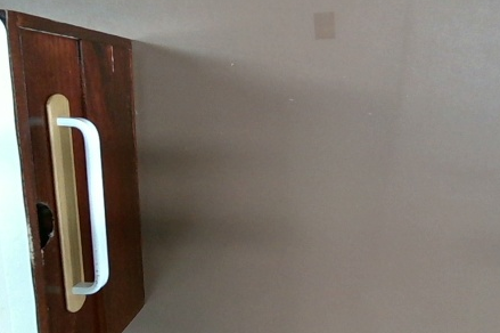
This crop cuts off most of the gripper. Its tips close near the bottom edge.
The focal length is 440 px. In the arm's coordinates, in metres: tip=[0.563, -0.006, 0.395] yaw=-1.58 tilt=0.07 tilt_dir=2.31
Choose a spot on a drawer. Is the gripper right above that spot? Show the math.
Drawer: at (113, 131)
Going straight down, the gripper lands at: (313, 157)
Error right in the picture ≈ -0.222 m
Error up in the picture ≈ 0.039 m
Picture right, in the arm's axes = (cos(yaw), sin(yaw)) = (cos(-1.58), sin(-1.58)) = (-0.009, -1.000)
Picture up, in the arm's axes = (-sin(yaw), cos(yaw)) = (1.000, -0.009)
Move = error right × picture right + error up × picture up = -0.222 × (-0.009, -1.000) + 0.039 × (1.000, -0.009) = (0.041, 0.222) m
Goal = tip + move = (0.563, -0.006) + (0.041, 0.222) = (0.604, 0.216) m
Distance to move = √(0.041² + 0.222²) = 0.226 m
Lined up (within 0.02 m)? 0.226 ≥ 0.02, so no
